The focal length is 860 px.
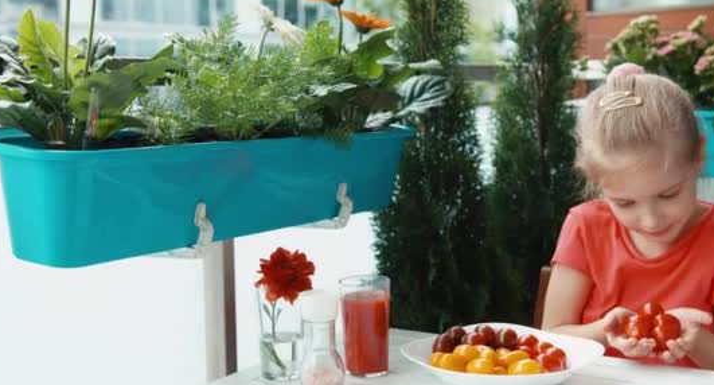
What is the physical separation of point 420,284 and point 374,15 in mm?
647

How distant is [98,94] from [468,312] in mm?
1141

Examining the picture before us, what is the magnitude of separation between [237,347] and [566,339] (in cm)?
75

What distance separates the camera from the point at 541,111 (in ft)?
7.38

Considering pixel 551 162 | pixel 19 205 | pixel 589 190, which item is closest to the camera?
pixel 19 205

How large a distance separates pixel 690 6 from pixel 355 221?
131 cm

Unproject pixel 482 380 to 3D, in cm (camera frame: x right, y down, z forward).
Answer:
(18, 27, 122)

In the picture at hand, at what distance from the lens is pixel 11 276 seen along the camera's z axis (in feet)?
4.80

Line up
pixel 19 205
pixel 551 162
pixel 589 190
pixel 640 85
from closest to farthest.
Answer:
pixel 19 205
pixel 640 85
pixel 589 190
pixel 551 162

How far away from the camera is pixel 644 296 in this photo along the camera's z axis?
1.62 metres

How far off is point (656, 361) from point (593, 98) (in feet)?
1.63

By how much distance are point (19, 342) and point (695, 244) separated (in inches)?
48.3

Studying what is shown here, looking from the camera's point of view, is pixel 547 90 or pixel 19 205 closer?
pixel 19 205

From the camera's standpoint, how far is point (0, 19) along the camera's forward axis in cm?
150

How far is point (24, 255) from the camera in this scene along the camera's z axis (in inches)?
46.0

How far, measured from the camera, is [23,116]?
3.64 feet

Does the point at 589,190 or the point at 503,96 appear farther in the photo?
the point at 503,96

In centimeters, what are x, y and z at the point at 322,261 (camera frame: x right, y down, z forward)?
(-8, 17, 205)

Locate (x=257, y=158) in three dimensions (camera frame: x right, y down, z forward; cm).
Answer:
(-16, -5, 136)

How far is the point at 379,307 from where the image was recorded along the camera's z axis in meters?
1.36

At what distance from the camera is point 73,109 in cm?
113

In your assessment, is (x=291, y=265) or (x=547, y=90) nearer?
(x=291, y=265)

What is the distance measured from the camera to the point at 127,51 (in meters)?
1.67
